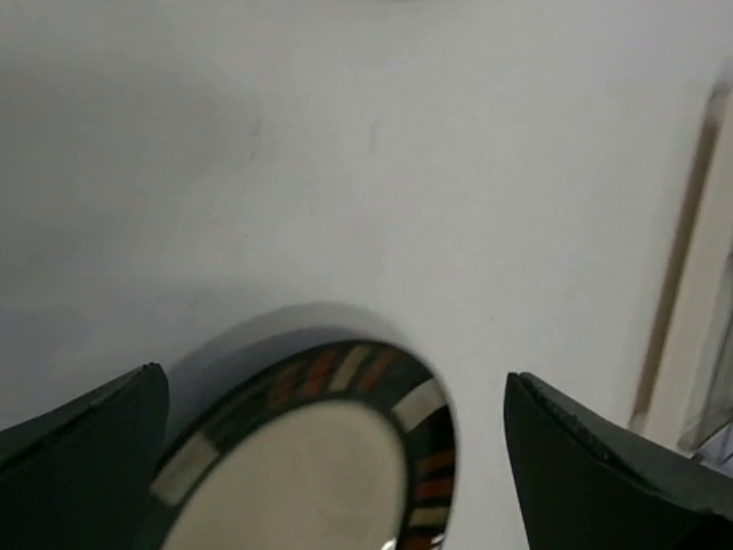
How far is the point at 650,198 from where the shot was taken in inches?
21.03

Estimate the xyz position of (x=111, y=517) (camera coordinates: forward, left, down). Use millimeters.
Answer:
(115, 48, 46)

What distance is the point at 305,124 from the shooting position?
256 mm

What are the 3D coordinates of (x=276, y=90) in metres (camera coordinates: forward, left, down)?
(0.242, 0.034, -0.070)

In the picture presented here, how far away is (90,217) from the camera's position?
0.662ft

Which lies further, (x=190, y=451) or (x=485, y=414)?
(x=485, y=414)

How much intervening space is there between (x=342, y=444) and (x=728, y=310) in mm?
536

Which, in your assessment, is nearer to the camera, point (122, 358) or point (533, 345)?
point (122, 358)

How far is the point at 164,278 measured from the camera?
0.225 metres

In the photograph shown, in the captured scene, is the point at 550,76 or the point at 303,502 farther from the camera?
the point at 550,76

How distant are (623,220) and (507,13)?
23.4 cm

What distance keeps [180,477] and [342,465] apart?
0.360 ft

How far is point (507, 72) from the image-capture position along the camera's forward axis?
346mm

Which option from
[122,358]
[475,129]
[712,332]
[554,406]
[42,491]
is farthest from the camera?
[712,332]

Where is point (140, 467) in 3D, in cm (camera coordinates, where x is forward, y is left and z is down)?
(13.0, 4.8, 4.1)

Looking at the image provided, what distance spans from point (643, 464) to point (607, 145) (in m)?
0.405

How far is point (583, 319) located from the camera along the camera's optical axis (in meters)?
0.493

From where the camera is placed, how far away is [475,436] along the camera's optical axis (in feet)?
1.360

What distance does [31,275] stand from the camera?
192 mm

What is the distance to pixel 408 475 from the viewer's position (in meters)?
0.342

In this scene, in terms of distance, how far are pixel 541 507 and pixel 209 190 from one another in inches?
6.42

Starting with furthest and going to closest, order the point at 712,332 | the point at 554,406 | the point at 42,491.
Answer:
the point at 712,332
the point at 554,406
the point at 42,491

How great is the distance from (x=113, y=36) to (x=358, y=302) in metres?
0.157
